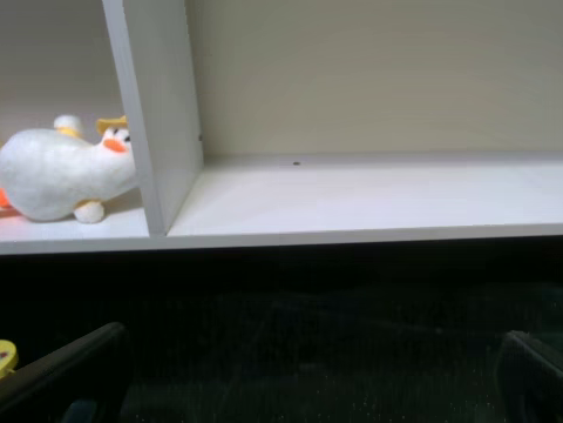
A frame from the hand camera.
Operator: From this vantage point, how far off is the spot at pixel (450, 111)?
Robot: ~45.6 centimetres.
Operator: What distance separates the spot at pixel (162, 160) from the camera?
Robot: ~31.7 centimetres.
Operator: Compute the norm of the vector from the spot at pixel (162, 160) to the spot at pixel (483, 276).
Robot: ~33.4 centimetres.
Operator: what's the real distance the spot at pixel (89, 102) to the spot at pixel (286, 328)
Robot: ~32.0 centimetres.
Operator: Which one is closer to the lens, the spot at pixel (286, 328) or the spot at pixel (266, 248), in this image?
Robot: The spot at pixel (286, 328).
